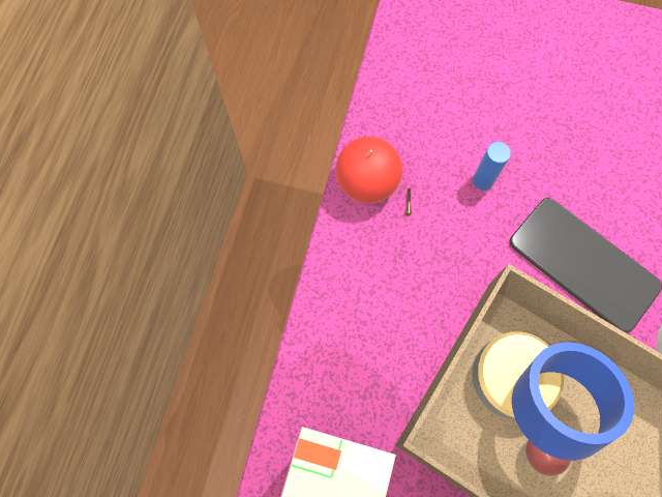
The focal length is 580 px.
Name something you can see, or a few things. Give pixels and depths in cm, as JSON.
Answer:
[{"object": "cylinder", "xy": [491, 166], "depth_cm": 61.4}, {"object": "phone", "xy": [587, 265], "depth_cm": 63.1}, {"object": "can", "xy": [507, 369], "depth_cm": 56.7}]

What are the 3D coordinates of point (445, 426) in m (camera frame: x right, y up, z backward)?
(0.116, -0.179, -0.584)

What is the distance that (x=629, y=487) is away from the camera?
1.847 feet

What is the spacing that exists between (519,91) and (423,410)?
1.370 ft

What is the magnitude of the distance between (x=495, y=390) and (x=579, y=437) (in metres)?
0.097

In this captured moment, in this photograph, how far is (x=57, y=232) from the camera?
780 millimetres

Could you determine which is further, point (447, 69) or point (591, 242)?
point (447, 69)

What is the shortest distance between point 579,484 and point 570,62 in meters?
0.496

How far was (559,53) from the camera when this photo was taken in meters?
0.729

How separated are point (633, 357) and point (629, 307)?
7.2 centimetres

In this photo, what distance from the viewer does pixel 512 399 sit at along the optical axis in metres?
0.541

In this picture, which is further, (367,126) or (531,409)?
(367,126)

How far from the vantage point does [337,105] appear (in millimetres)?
1701

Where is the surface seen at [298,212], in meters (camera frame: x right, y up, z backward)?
(-0.088, 0.098, -1.593)

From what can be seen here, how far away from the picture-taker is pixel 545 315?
603 mm

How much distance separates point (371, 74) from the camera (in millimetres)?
721

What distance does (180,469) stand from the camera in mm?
1387
